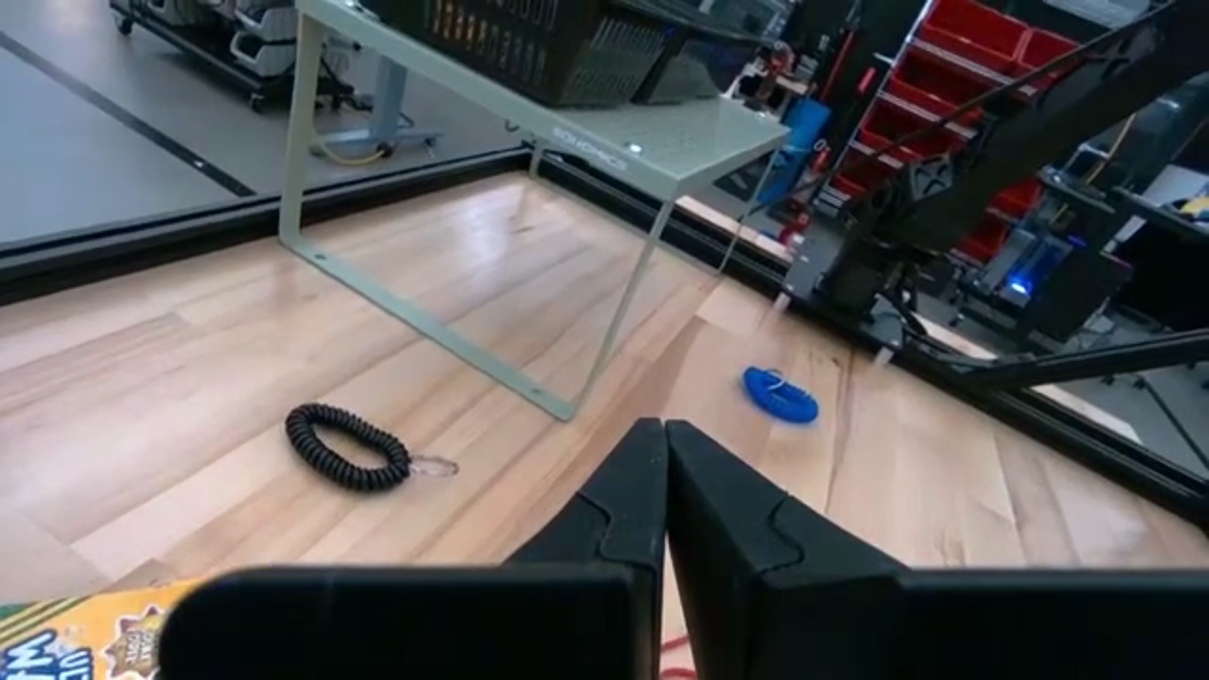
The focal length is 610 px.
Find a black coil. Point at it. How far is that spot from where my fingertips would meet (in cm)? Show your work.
Where the fingertips would meet: pixel (666, 452), depth ~ 11.0 cm
Black coil: pixel (359, 478), depth ~ 26.1 cm
Ahead = object depth - fingertip depth = 26.1 - 11.0 = 15.1 cm
Right of the fingertips ~ -11.7 cm
Down from the fingertips ~ 3.8 cm
Straight-line distance = sqrt(ahead**2 + right**2 + down**2) = sqrt(15.1**2 + (-11.7)**2 + 3.8**2) = 19.5 cm
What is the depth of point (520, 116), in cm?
29.0
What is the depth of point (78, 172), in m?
1.771
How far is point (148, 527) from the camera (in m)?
0.219
